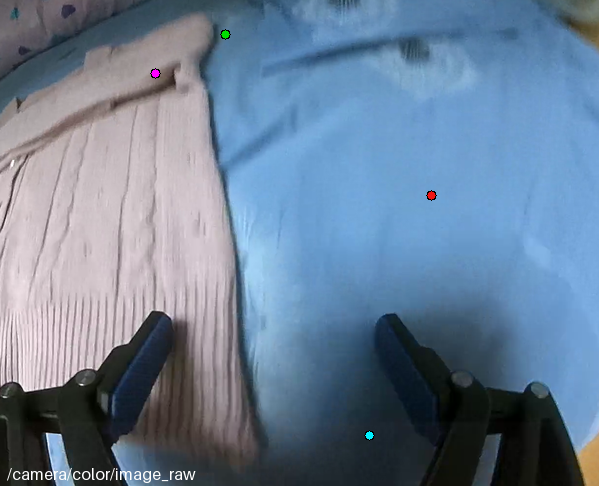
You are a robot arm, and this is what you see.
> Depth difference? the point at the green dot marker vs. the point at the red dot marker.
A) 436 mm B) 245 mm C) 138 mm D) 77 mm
C
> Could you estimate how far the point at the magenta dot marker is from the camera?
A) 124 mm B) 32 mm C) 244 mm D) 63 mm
C
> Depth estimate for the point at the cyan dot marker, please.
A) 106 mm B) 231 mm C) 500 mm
A
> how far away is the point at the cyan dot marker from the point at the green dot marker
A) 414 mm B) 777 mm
A
